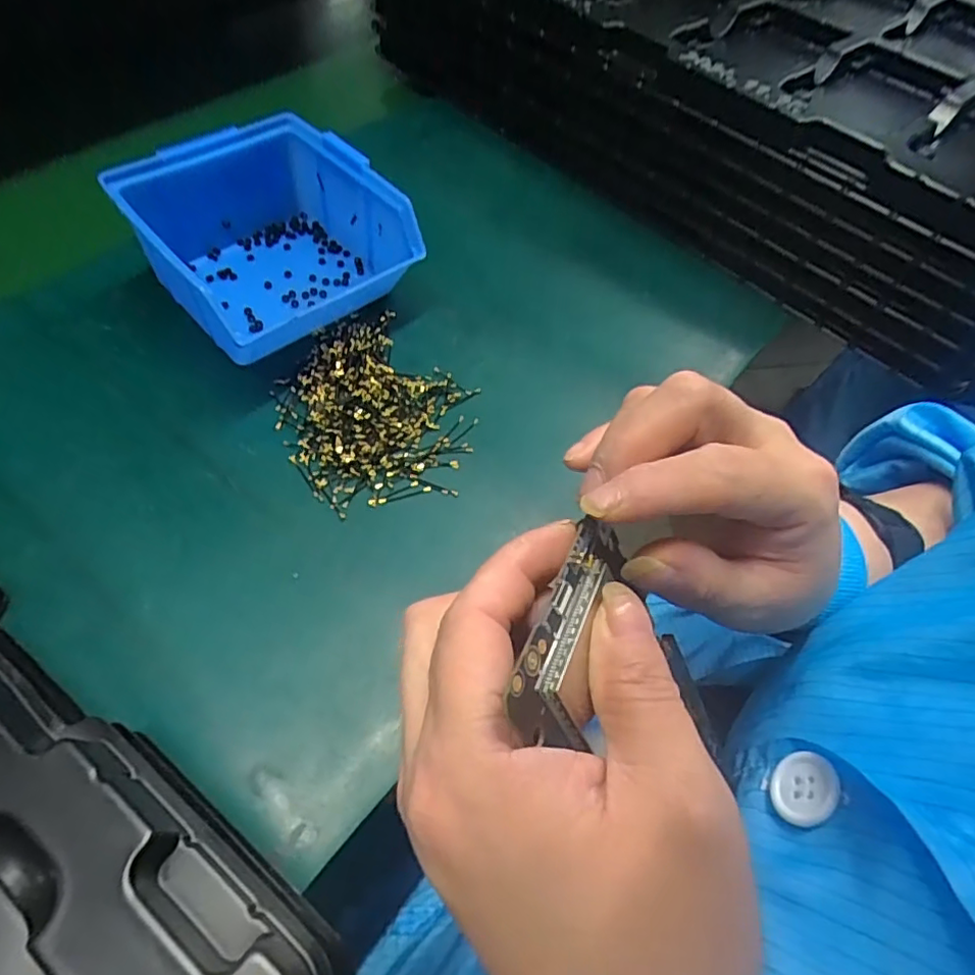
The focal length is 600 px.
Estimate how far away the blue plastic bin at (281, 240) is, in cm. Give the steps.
Opposite edges: (160, 283), (380, 174)
Physical size ≈ 14.2 cm
Apparent size = √((380 − 160)² + (283 − 174)²) = 246 px
Distance = focal length × physical size / apparent size = 600 × 14.2 / 246 = 34.6 cm
